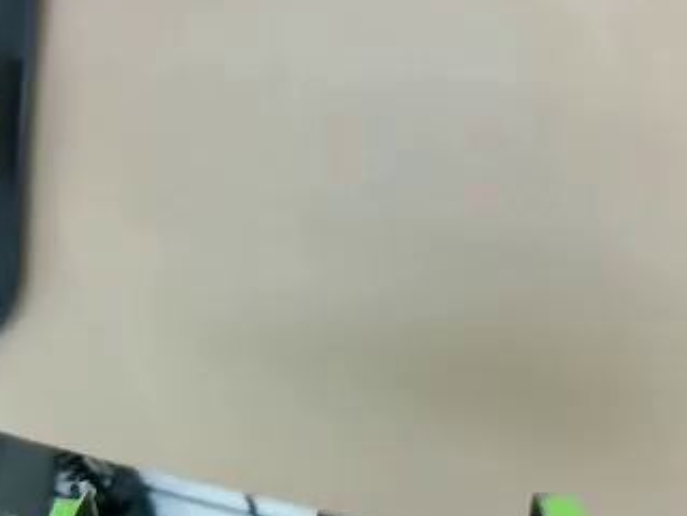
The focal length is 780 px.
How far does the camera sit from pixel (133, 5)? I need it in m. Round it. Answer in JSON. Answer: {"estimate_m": 0.38}
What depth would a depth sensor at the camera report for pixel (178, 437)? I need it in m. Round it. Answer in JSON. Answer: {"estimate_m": 0.41}
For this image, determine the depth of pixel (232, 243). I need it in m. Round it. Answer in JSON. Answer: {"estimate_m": 0.39}
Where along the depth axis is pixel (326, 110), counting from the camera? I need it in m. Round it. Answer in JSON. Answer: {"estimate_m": 0.37}
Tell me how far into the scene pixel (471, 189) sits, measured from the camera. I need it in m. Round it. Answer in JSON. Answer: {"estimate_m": 0.37}
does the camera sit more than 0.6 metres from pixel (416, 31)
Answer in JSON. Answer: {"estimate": false}
